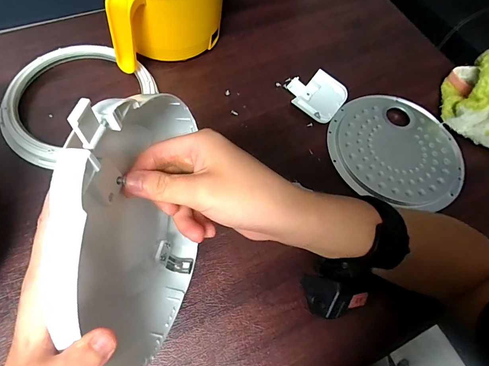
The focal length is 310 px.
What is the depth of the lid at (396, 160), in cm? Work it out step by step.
Opposite edges: (328, 153), (462, 153)
Physical span ≈ 18.2 cm
Span in pixels = 462 - 328 = 134 px
Distance = focal length * physical span / span in pixels = 310 * 18.2 / 134 = 42.1 cm
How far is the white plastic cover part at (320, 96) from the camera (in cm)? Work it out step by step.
Opposite edges: (294, 77), (337, 111)
Physical span ≈ 8.0 cm
Span in pixels = sqrt((337 - 294)^2 + (111 - 77)^2) = 55 px
Distance = focal length * physical span / span in pixels = 310 * 8.0 / 55 = 45.1 cm
